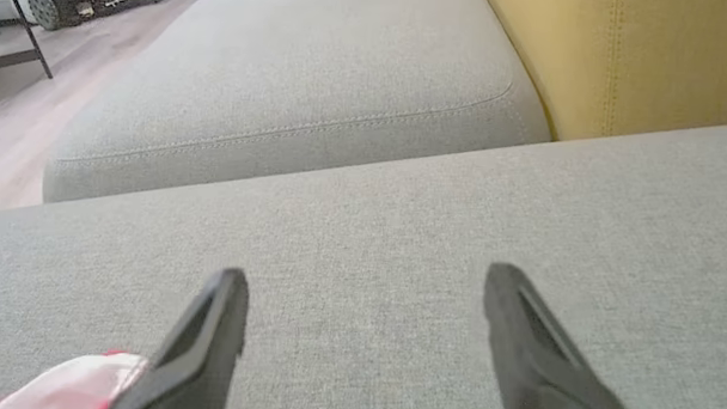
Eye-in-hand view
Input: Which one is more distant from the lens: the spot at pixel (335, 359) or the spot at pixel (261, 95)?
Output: spot at pixel (261, 95)
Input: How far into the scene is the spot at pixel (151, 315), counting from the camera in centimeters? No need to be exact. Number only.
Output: 29
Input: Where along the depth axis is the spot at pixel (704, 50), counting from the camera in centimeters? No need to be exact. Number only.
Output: 49
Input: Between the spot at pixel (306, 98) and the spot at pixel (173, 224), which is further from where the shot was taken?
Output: spot at pixel (306, 98)
